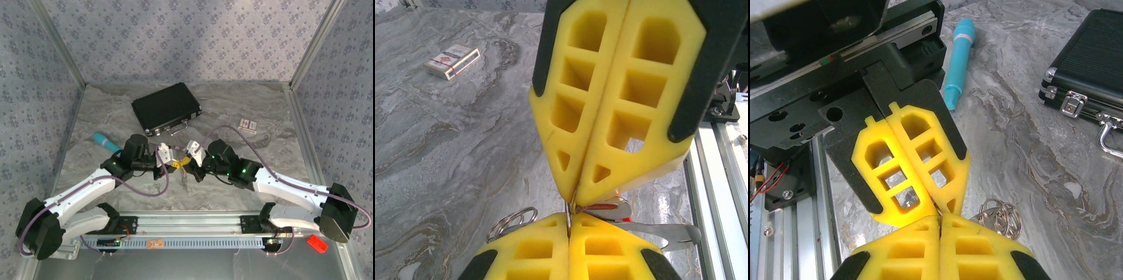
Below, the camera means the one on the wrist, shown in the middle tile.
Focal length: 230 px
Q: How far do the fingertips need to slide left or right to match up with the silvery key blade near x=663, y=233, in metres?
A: right: 0.048 metres
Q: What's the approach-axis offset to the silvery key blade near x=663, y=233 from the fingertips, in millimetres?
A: 13 millimetres
